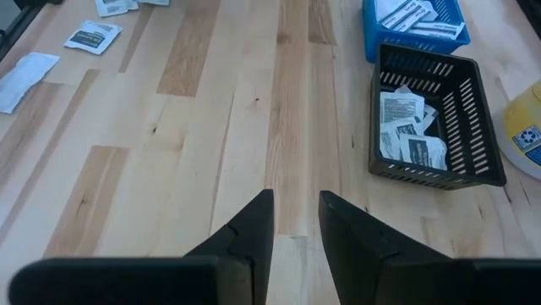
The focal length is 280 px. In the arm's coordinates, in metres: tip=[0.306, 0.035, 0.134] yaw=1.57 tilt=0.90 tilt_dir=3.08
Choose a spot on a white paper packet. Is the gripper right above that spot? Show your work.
White paper packet: pixel (90, 39)
Going straight down, the gripper lands at: (271, 263)
Error right in the picture ≈ -0.228 m
Error up in the picture ≈ 0.257 m
Picture right, in the arm's axes = (cos(yaw), sin(yaw)) = (cos(1.57), sin(1.57)) = (0.001, 1.000)
Picture up, in the arm's axes = (-sin(yaw), cos(yaw)) = (-1.000, 0.001)
Move = error right × picture right + error up × picture up = -0.228 × (0.001, 1.000) + 0.257 × (-1.000, 0.001) = (-0.257, -0.228) m
Goal = tip + move = (0.306, 0.035) + (-0.257, -0.228) = (0.049, -0.193) m
Length of the move = √((-0.257)² + (-0.228)²) = 0.344 m
Lined up (within 0.02 m)? 0.344 ≥ 0.02, so no
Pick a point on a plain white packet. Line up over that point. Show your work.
Plain white packet: pixel (35, 64)
Going straight down, the gripper lands at: (271, 263)
Error right in the picture ≈ -0.275 m
Error up in the picture ≈ 0.209 m
Picture right, in the arm's axes = (cos(yaw), sin(yaw)) = (cos(1.57), sin(1.57)) = (0.001, 1.000)
Picture up, in the arm's axes = (-sin(yaw), cos(yaw)) = (-1.000, 0.001)
Move = error right × picture right + error up × picture up = -0.275 × (0.001, 1.000) + 0.209 × (-1.000, 0.001) = (-0.209, -0.275) m
Goal = tip + move = (0.306, 0.035) + (-0.209, -0.275) = (0.097, -0.240) m
Length of the move = √((-0.209)² + (-0.275)²) = 0.345 m
Lined up before moving (within 0.02 m)? 0.345 ≥ 0.02, so no
